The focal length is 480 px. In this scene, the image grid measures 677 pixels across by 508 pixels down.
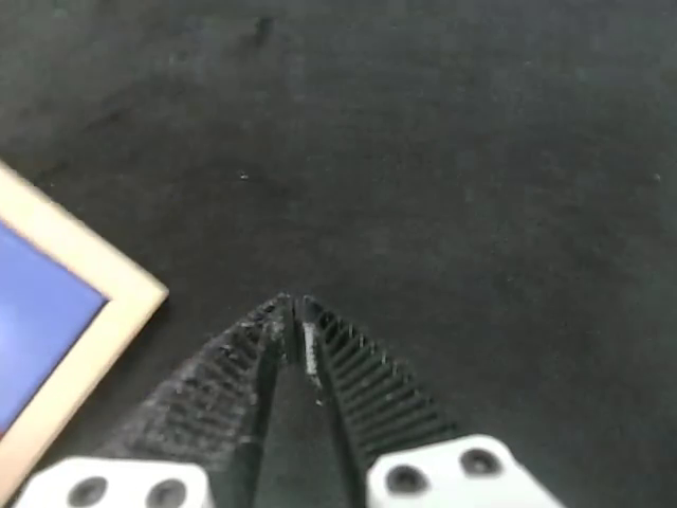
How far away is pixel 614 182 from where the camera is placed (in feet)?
0.514

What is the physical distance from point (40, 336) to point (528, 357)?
0.480 ft

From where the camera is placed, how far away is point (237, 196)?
0.144m

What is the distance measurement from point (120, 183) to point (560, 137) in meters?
0.137

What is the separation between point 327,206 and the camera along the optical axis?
14.7 centimetres

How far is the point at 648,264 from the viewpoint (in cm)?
15.9

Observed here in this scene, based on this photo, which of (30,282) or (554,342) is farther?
(554,342)

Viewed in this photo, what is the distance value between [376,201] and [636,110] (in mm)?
91

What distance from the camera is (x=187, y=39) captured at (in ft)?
0.466

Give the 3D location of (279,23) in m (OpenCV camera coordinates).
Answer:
(-0.016, -0.067, 0.145)

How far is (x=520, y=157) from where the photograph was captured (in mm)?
153

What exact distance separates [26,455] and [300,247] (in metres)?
0.098

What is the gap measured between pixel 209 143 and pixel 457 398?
110mm

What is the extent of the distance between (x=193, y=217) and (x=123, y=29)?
5.8 cm

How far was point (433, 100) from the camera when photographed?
0.150m

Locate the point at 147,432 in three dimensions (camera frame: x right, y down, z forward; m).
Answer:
(-0.032, 0.032, 0.084)

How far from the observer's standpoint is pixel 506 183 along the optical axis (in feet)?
0.502

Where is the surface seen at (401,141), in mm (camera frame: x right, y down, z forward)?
(21, -33, 149)

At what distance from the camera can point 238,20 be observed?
0.471 feet
